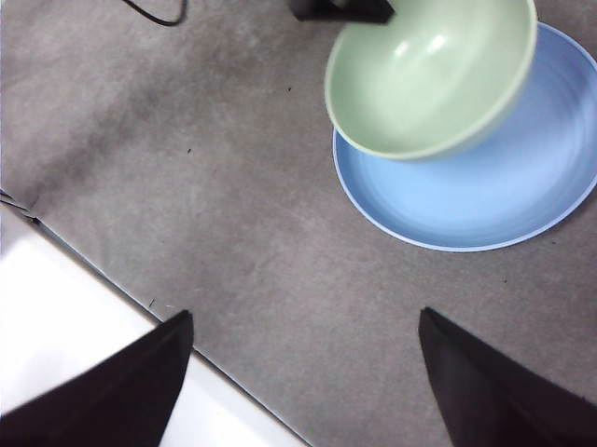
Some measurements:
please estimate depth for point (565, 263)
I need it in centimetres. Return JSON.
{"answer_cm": 29.3}
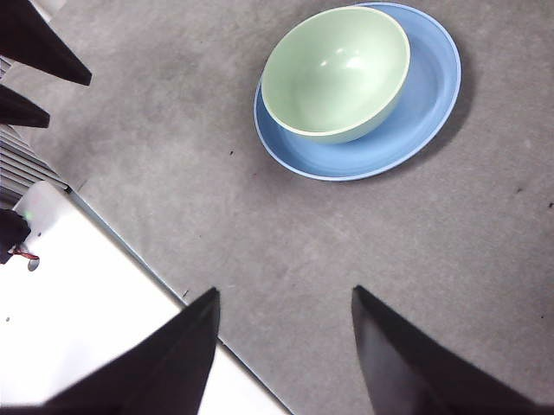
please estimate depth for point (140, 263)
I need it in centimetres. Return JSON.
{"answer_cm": 43.6}
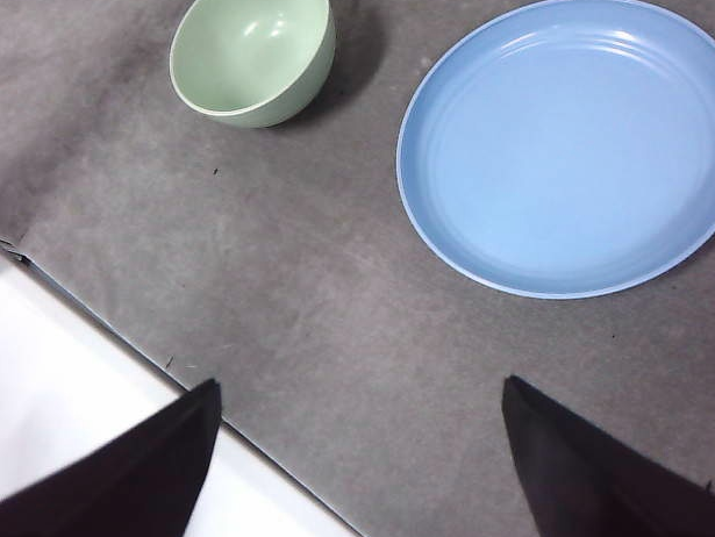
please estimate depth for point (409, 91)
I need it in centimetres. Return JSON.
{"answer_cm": 39.3}
